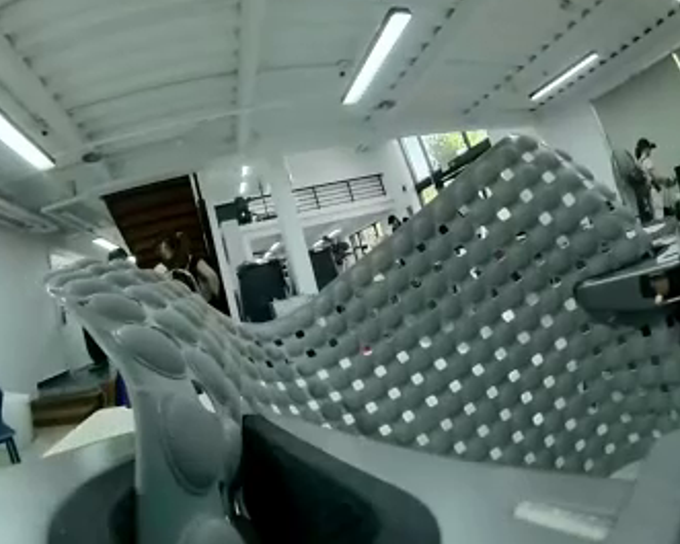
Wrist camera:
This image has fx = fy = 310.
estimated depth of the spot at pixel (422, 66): 292 cm
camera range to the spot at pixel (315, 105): 320 cm
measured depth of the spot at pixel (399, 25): 191 cm
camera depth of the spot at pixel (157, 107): 220 cm
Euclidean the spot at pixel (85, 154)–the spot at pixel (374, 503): 319 cm
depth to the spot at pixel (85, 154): 204 cm
